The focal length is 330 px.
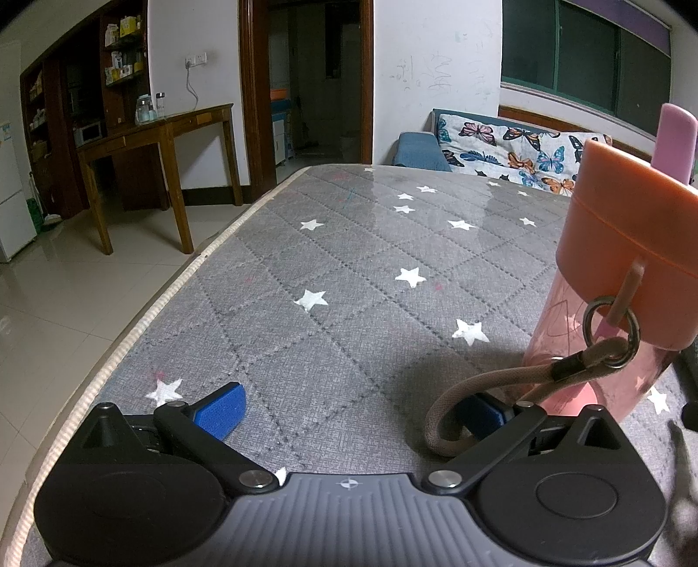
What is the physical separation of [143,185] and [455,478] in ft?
9.479

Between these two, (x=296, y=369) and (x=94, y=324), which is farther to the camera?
(x=94, y=324)

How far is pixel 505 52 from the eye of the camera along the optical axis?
171.0cm

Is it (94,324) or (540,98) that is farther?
(540,98)

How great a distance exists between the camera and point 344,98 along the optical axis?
3174 millimetres

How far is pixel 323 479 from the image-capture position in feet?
0.203

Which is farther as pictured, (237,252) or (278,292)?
(237,252)

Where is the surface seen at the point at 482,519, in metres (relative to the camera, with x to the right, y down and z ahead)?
(0.026, 0.041, 0.050)

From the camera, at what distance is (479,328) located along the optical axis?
201 mm

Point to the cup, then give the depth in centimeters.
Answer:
[611, 270], 8.7 centimeters

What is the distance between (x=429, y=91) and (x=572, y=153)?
0.898 metres

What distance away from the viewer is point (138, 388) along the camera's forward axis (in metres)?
0.158

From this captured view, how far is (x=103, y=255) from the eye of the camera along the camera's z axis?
169.5cm

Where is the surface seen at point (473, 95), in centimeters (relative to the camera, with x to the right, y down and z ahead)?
(71.9, -125.2, 150.9)

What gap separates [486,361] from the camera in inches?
7.00

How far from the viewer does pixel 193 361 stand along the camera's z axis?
0.582ft

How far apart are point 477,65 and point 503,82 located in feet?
2.080

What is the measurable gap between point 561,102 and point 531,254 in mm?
2500

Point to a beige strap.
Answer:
[471,392]
